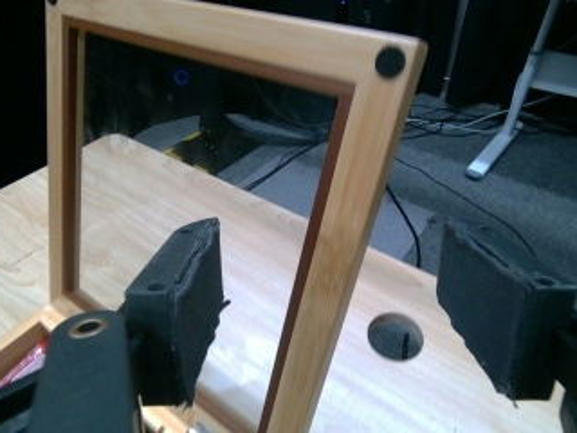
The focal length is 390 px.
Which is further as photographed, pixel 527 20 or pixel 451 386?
pixel 527 20

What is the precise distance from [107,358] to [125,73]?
7.91 inches

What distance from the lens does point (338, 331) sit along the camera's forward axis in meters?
0.174

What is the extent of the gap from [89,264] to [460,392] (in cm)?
30.5

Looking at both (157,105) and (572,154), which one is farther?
(572,154)

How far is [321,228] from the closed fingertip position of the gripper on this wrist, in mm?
49

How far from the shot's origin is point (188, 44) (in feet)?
0.595

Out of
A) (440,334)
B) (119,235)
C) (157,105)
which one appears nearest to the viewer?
(157,105)

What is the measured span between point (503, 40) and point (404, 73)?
6.378 ft

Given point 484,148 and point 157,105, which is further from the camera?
point 484,148

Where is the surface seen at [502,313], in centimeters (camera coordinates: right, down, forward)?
(4.1, 1.8, 7.3)

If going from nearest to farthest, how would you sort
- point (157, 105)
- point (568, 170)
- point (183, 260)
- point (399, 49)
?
1. point (183, 260)
2. point (399, 49)
3. point (157, 105)
4. point (568, 170)

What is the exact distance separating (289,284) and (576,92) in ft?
5.821

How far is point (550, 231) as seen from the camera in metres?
1.298

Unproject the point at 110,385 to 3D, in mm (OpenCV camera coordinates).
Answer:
(-24, 23, 54)

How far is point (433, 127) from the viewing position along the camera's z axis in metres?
1.834

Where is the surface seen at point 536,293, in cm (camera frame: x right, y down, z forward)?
(4.3, 1.3, 6.6)

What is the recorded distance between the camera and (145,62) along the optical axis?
0.684 ft

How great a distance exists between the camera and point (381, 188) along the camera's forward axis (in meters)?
0.147

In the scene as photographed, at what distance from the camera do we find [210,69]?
18.1cm

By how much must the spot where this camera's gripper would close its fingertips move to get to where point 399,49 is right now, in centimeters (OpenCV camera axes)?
(2.6, -6.3, 1.9)

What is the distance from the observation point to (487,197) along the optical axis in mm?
1444

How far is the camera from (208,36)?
0.174 m

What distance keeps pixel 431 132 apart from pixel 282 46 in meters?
1.804

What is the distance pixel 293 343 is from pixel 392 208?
130.9cm

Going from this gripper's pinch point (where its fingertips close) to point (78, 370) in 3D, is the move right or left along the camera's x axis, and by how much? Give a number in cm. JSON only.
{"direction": "left", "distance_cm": 4.2}

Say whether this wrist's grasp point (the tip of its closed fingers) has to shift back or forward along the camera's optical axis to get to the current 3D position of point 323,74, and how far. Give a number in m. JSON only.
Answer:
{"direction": "forward", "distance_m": 0.035}
